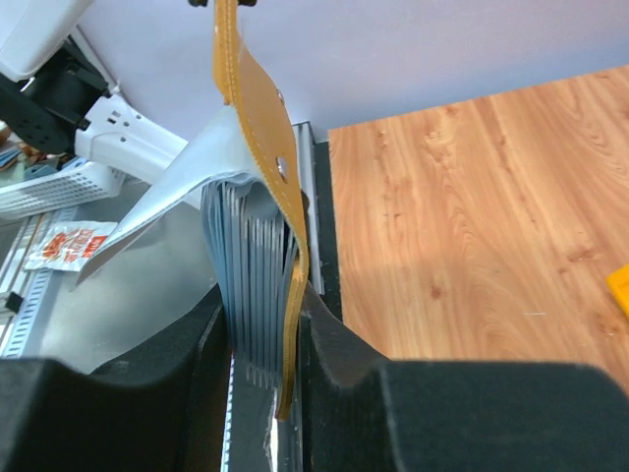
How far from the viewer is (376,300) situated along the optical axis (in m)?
0.532

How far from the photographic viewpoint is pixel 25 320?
2.099 feet

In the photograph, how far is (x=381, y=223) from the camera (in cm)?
60.1

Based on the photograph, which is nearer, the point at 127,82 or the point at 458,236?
the point at 458,236

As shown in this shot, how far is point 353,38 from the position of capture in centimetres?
65.4

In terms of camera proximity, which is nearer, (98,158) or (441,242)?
(98,158)

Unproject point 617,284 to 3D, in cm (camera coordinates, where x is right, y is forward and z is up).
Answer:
(30.4, 44.6, -4.9)

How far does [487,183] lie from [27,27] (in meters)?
0.555

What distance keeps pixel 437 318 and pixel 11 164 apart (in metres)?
0.830

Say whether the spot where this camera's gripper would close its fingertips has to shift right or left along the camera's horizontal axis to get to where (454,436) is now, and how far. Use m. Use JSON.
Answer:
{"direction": "right", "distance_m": 0.027}

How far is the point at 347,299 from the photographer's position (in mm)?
542

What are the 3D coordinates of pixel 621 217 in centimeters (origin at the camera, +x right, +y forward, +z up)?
(36.4, 52.7, 2.2)

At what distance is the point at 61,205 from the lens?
77.2 cm

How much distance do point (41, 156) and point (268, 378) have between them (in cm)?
86.4

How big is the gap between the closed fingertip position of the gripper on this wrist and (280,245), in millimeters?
39

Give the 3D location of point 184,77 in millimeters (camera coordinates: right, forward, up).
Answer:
(-217, 685, 264)

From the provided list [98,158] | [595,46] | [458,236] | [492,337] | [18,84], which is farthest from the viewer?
[595,46]

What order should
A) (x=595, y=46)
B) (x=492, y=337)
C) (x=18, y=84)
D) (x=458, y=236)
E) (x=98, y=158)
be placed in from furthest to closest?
(x=595, y=46) → (x=458, y=236) → (x=492, y=337) → (x=98, y=158) → (x=18, y=84)

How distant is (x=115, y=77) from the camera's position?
676 millimetres

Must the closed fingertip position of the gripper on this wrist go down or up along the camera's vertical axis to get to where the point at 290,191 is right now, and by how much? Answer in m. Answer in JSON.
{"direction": "up", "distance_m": 0.030}

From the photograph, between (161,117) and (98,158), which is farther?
(161,117)

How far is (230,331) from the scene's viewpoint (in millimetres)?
121

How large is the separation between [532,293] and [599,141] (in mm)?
263

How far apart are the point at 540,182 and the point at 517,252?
118 millimetres

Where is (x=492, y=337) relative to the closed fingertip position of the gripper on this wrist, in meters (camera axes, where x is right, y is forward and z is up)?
(0.210, 0.326, -0.092)

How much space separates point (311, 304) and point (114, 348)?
1.813ft

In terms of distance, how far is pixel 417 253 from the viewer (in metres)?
0.559
